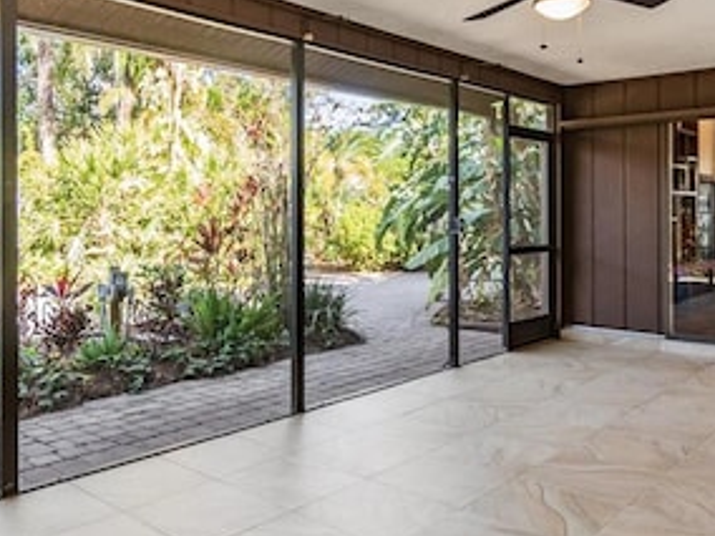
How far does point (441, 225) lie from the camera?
8552 mm

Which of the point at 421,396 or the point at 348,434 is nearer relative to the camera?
the point at 348,434

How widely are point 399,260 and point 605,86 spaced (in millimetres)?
4342

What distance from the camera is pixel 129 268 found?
6172 millimetres

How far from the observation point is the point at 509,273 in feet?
23.0

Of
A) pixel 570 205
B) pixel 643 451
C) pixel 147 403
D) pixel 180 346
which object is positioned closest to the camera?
pixel 643 451

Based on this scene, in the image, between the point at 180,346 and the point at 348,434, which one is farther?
the point at 180,346

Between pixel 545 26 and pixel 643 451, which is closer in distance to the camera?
pixel 643 451

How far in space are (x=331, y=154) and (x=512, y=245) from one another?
2.98 m

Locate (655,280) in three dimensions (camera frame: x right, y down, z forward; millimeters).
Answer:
(2877, 109, 7247)

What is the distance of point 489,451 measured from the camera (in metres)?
4.09

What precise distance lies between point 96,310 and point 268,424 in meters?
2.16

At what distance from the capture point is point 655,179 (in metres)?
7.21

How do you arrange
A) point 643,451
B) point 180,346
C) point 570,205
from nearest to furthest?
point 643,451, point 180,346, point 570,205

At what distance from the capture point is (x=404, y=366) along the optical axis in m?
6.34

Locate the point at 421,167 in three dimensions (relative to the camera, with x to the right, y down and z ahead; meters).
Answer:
(0.76, -1.25, 8.88)

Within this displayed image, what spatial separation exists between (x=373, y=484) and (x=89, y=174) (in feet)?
13.8

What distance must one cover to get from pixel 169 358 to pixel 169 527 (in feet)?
10.2

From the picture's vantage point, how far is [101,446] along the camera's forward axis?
13.6ft

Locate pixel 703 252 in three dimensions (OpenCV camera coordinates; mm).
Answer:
(3373, -163, 7337)

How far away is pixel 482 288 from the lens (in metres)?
8.03

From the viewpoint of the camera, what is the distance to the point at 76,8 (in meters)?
3.89

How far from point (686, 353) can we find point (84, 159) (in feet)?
19.2
